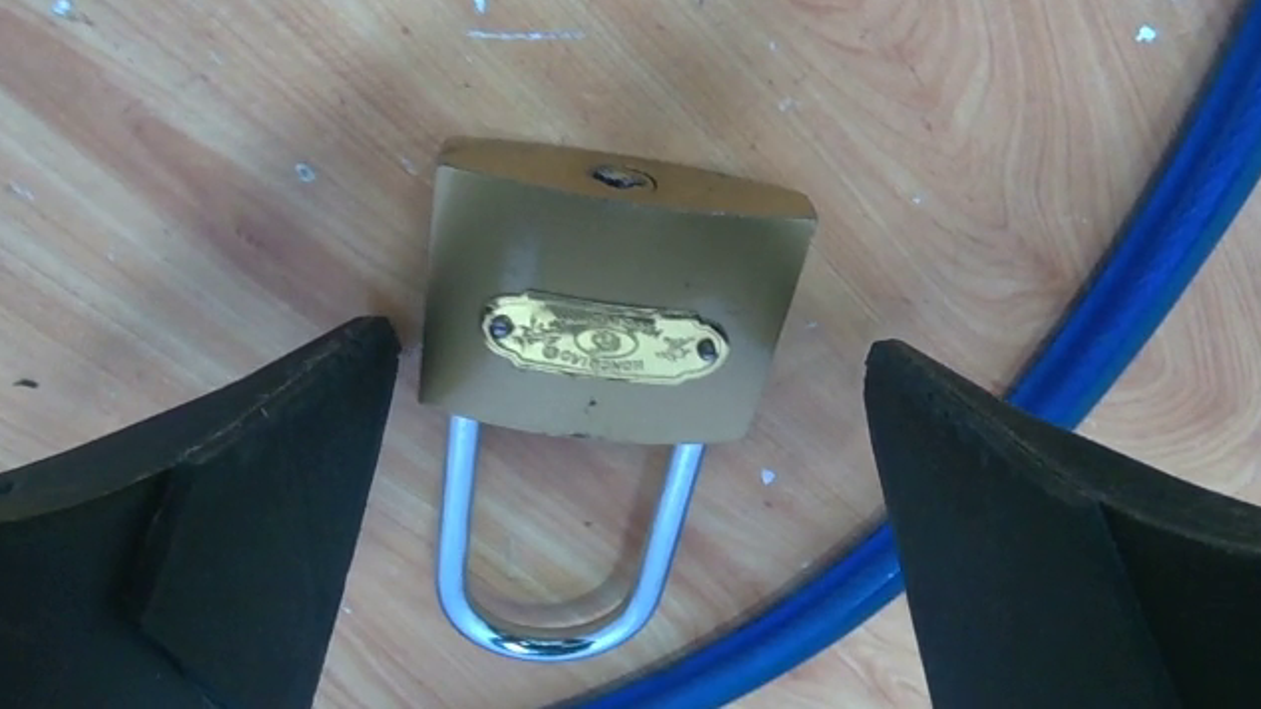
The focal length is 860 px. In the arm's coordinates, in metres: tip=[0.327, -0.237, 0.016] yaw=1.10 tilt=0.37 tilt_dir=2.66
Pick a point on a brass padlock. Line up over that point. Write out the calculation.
Brass padlock: at (614, 259)
Where the gripper would land: (628, 347)
Offset right in the picture ≈ -0.002 m
Offset up in the picture ≈ 0.024 m
Picture right, in the arm's axes = (cos(yaw), sin(yaw)) = (cos(1.10), sin(1.10)) = (0.454, 0.891)
Picture up, in the arm's axes = (-sin(yaw), cos(yaw)) = (-0.891, 0.454)
Move = offset right × picture right + offset up × picture up = -0.002 × (0.454, 0.891) + 0.024 × (-0.891, 0.454) = (-0.022, 0.009) m
New position = tip + move = (0.327, -0.237) + (-0.022, 0.009) = (0.305, -0.228) m
Length of the move = √((-0.022)² + 0.009²) = 0.024 m
Lined up before moving (within 0.02 m)? 0.024 ≥ 0.02, so no
